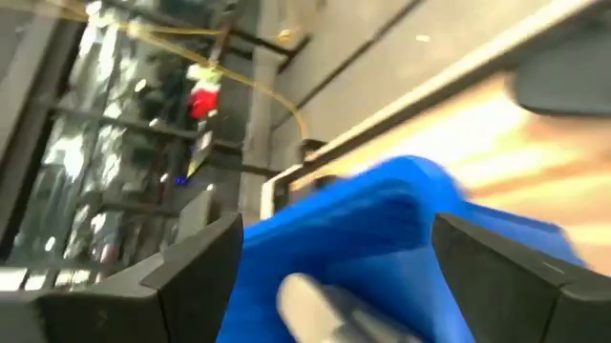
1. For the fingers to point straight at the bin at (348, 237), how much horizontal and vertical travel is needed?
Right: 36mm, down: 154mm
